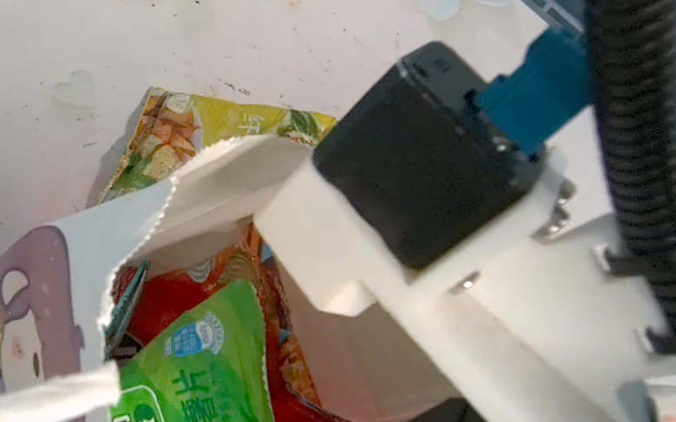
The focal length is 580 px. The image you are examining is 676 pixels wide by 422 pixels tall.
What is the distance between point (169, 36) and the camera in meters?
0.477

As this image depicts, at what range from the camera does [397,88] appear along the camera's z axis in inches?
4.68

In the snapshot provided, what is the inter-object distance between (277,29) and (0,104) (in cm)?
24.4

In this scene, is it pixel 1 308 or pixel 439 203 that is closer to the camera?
pixel 439 203

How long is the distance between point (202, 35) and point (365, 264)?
1.340ft

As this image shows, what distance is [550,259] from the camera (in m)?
0.133

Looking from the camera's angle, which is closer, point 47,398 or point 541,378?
point 47,398

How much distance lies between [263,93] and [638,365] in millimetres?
388

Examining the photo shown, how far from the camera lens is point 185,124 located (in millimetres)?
421

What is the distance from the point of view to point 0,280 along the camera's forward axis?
147 mm

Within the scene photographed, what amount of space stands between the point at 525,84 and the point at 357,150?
0.030 meters

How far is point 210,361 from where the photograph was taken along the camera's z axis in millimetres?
198

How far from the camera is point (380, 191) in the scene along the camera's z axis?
12.5cm

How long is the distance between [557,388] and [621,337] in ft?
0.047

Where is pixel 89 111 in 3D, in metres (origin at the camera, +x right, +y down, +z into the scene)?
(-0.189, -0.072, 0.420)

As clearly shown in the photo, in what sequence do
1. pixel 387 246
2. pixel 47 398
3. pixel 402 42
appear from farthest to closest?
pixel 402 42 > pixel 387 246 > pixel 47 398

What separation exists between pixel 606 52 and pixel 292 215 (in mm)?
58

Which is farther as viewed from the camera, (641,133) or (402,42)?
(402,42)

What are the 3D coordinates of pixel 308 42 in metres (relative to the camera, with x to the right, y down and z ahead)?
(-0.031, -0.133, 0.527)

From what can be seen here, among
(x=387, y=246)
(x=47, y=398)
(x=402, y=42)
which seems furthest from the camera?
(x=402, y=42)

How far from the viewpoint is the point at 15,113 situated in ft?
1.295

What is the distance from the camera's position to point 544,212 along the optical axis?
0.120 meters

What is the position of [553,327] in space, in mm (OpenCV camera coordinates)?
(39, 22, 136)
